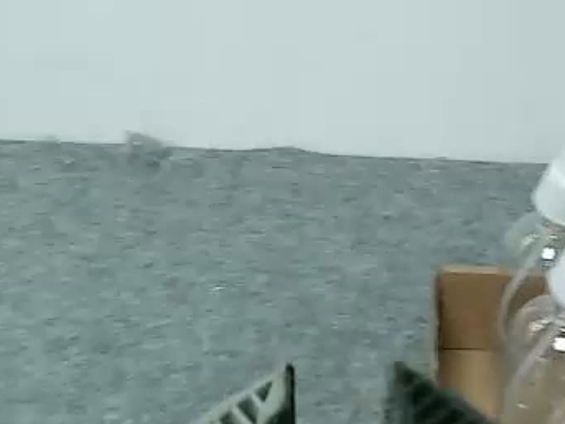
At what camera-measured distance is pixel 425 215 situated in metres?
0.404

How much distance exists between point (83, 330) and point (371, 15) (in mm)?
269

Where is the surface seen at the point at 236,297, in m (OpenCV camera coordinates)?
(-0.023, 0.042, 0.370)

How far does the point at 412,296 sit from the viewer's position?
14.14 inches

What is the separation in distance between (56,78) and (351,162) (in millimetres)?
247

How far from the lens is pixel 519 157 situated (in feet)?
1.679

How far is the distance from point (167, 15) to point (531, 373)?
37.6cm

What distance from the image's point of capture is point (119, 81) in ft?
1.861

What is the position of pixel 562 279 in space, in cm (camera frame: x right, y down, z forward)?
(8.6, 2.0, 21.9)

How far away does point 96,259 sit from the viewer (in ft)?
1.326

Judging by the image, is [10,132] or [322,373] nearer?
[322,373]

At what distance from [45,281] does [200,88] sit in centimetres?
21.1

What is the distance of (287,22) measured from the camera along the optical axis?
0.509m

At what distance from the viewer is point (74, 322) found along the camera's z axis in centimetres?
37.2

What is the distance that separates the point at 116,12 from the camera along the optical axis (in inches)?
21.27

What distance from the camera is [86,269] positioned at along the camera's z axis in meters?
0.399

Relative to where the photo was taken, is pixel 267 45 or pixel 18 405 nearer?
pixel 18 405

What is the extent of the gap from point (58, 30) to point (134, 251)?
230 mm

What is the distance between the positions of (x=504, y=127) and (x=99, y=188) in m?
0.269

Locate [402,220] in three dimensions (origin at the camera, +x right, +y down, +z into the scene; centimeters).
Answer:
(6.6, 0.4, 40.4)

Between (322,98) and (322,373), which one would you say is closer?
(322,373)
